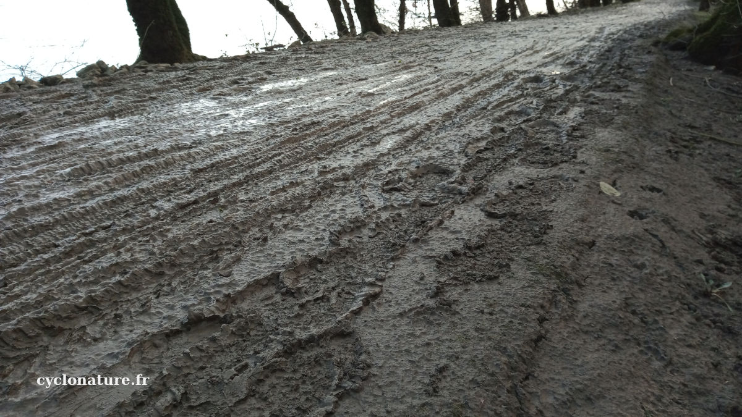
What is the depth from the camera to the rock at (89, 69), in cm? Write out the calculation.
Edge pixels: (76, 76), (105, 64)
Real size across the view ≈ 34.0 cm
Size in the image = √((105 - 76)² + (76 - 64)²) = 31 px
Focal length ≈ 440 px
Depth = focal length × real size / size in the image = 440 × 34.0 / 31 = 482.6 cm
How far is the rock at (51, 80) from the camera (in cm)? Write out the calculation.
Edge pixels: (39, 82), (64, 78)
Real size across the view ≈ 25.5 cm
Size in the image = √((64 - 39)² + (82 - 78)²) = 25 px
Depth = focal length × real size / size in the image = 440 × 25.5 / 25 = 448.8 cm
